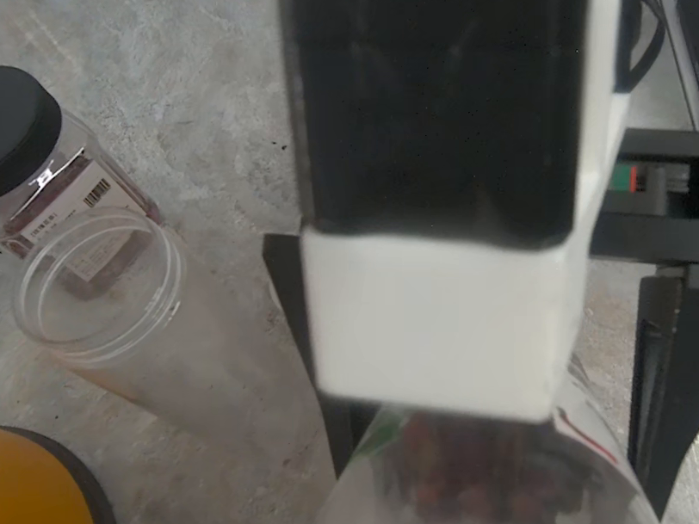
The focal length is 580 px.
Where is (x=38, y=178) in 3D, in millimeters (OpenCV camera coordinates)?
(-170, -45, 376)

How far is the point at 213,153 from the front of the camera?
0.48m

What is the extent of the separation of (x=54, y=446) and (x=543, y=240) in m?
0.40

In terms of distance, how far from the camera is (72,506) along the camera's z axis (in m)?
0.35

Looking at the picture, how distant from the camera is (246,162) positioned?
470mm

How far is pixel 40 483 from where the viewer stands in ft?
1.08

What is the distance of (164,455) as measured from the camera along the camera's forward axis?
37.8cm

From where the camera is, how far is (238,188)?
1.511 ft

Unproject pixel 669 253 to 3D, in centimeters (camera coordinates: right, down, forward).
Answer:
(6.4, -0.2, 10.5)

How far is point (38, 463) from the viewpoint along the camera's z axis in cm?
34.5

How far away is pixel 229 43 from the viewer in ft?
1.76

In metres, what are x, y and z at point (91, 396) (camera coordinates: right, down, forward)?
(-0.156, 0.079, 0.412)

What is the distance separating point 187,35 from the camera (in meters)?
0.56
